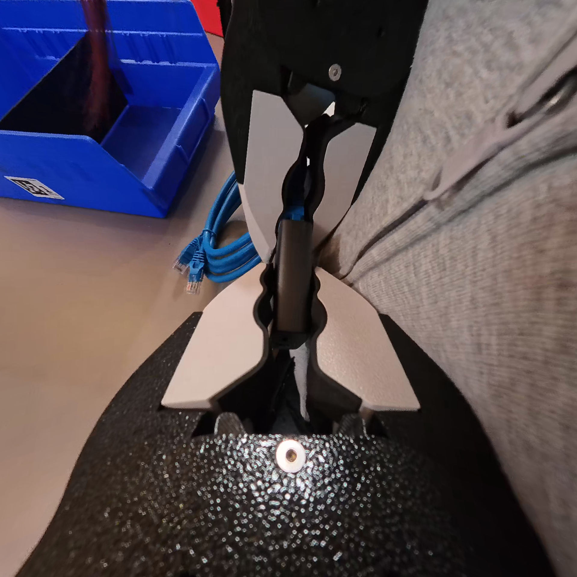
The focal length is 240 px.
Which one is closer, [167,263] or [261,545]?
[261,545]

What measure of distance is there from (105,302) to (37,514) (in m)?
0.16

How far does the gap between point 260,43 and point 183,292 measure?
0.19 m

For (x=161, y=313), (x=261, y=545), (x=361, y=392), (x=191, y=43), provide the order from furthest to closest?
1. (x=191, y=43)
2. (x=161, y=313)
3. (x=361, y=392)
4. (x=261, y=545)

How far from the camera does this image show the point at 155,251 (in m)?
0.25

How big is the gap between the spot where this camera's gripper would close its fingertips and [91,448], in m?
0.11

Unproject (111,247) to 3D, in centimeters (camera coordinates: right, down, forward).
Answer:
(-18.8, -4.4, 25.6)

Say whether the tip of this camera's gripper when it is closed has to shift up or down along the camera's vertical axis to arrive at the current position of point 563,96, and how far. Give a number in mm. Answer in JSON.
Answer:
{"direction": "up", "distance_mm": 24}

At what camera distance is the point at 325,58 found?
0.10 meters

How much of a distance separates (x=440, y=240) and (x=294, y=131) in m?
0.09

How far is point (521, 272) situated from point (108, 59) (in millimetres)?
467

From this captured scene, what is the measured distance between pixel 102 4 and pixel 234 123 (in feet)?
1.02

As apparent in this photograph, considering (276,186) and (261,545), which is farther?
(276,186)

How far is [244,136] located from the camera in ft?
0.37

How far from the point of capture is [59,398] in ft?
0.65

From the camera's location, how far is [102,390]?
199 millimetres

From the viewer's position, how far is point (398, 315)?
3.44 inches

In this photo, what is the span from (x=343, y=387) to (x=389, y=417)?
0.01 meters

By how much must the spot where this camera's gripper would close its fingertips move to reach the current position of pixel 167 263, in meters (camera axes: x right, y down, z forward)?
(-0.123, -0.016, 0.101)

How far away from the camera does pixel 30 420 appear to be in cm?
19.3

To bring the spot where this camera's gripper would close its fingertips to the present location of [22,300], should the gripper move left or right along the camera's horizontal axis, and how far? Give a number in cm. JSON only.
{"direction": "left", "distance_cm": 25.9}

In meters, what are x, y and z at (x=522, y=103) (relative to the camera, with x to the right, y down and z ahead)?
(0.047, -0.037, 0.049)

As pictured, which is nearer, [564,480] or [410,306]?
[564,480]

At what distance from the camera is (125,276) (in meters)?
0.24

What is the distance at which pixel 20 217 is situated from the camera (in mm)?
278

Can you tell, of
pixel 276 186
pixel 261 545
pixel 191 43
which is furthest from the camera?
pixel 191 43

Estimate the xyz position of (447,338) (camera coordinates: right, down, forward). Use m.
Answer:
(0.044, 0.014, 0.067)
